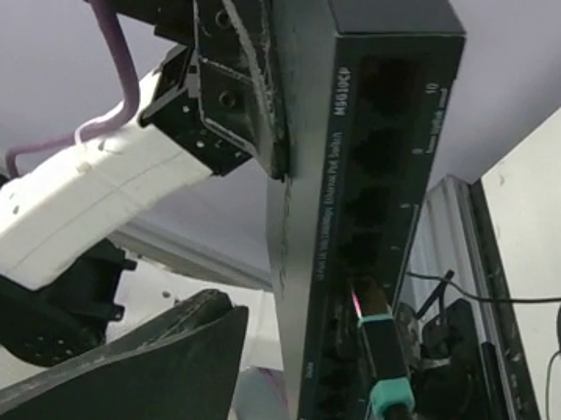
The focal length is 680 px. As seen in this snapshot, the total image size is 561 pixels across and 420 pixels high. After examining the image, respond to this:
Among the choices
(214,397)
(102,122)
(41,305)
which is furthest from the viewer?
(41,305)

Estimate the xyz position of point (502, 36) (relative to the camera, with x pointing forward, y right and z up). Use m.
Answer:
(0.689, 0.233, 0.184)

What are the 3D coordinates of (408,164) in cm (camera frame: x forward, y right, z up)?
(14.3, 2.7, 1.0)

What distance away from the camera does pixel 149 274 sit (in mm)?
564

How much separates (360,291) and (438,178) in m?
0.695

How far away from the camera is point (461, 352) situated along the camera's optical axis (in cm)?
65.6

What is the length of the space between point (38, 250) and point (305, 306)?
1.185 ft

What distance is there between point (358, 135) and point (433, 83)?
18 millimetres

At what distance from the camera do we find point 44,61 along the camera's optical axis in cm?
74.5

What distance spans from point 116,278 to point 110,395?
47.4 cm

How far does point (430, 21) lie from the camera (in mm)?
124

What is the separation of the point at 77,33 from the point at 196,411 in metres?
0.659

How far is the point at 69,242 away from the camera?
0.497 m

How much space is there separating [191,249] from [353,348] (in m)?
0.737

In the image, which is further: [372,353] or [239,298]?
[239,298]

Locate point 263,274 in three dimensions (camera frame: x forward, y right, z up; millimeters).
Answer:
(949, -19, -87)

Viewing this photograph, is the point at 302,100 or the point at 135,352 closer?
the point at 135,352

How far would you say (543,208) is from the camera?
0.661 metres

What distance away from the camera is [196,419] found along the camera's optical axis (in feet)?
0.398

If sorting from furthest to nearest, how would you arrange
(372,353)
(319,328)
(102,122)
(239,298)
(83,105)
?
(83,105) → (239,298) → (102,122) → (319,328) → (372,353)

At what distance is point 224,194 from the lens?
0.862 meters

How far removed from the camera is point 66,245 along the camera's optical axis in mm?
499

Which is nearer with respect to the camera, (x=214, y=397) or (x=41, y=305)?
(x=214, y=397)
